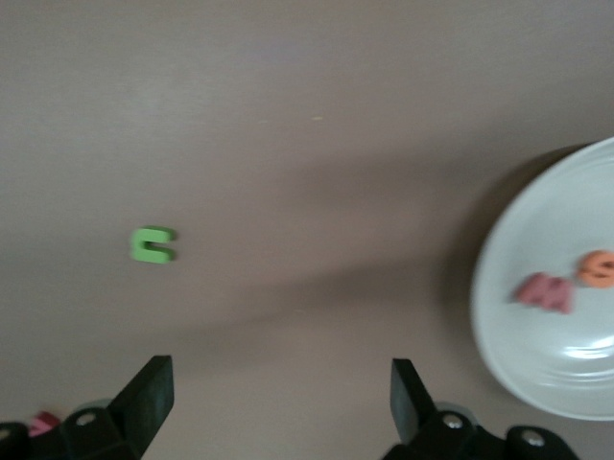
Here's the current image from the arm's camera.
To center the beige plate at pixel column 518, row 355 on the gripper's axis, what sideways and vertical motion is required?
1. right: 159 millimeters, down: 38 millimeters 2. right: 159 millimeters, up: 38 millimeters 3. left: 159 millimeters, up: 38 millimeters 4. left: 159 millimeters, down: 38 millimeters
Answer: 1.
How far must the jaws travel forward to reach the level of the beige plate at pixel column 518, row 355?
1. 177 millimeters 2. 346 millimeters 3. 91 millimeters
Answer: 3.
